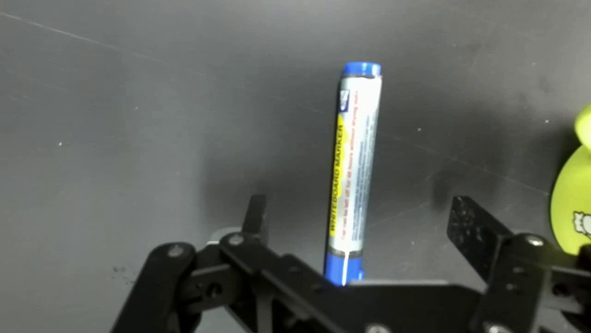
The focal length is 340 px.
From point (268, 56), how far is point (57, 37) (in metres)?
0.101

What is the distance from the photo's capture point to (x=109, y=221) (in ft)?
0.589

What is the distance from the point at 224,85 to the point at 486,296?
139 millimetres

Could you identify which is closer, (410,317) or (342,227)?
(410,317)

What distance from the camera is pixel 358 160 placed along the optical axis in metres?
0.160

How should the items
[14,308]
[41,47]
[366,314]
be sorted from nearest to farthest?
[366,314] → [41,47] → [14,308]

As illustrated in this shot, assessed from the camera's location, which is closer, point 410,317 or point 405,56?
point 410,317

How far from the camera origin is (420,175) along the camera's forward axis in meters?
0.178

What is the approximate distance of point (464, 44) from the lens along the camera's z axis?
0.166m

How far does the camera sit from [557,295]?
0.115 meters

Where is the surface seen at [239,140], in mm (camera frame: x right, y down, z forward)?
(-30, -14, 173)

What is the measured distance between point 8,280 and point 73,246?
0.042m

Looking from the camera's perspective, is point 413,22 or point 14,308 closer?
point 413,22

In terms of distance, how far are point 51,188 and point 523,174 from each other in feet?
0.809

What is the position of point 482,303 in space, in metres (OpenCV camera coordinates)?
(0.042, 0.031, 0.077)

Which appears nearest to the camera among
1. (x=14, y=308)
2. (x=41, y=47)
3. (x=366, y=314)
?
(x=366, y=314)

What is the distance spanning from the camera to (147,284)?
3.65 inches

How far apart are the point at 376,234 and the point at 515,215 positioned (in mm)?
76

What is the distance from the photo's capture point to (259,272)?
0.092 meters

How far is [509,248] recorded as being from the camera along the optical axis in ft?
0.366

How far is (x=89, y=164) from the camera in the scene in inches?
6.83

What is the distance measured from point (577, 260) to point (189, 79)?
172 mm

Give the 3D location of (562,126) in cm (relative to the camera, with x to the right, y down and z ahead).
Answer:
(13.7, -2.1, 17.5)
